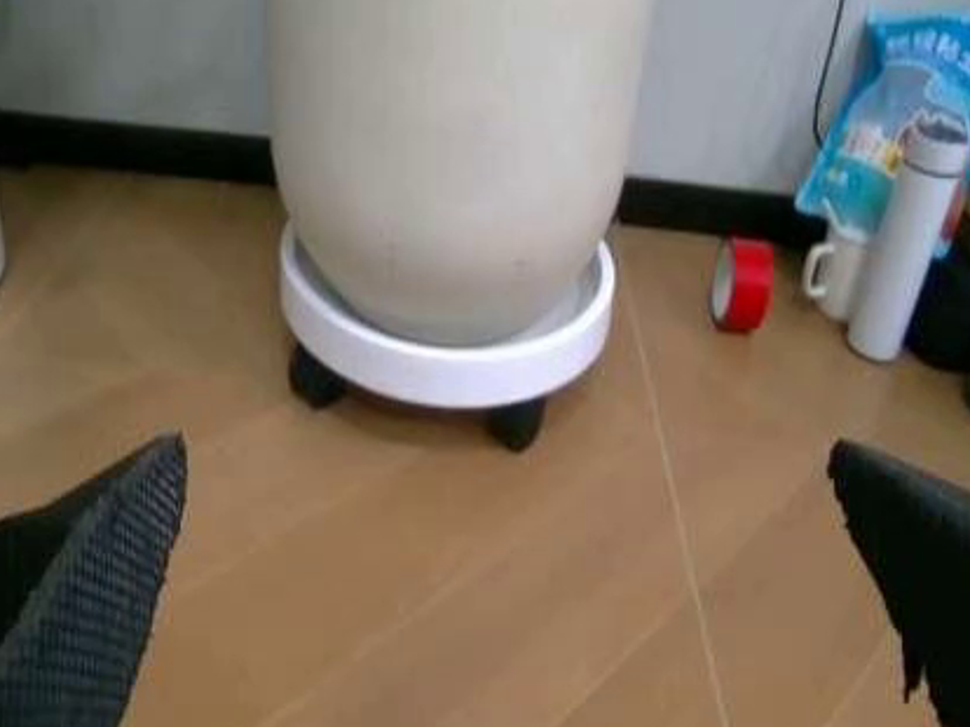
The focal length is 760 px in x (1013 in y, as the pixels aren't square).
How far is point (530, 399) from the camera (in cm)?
80.6
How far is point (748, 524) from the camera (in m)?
0.781
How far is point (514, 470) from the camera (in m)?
0.813
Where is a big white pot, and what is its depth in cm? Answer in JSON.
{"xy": [460, 19], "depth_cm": 60.3}
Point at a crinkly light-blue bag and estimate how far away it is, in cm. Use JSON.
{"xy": [947, 64], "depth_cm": 99.2}
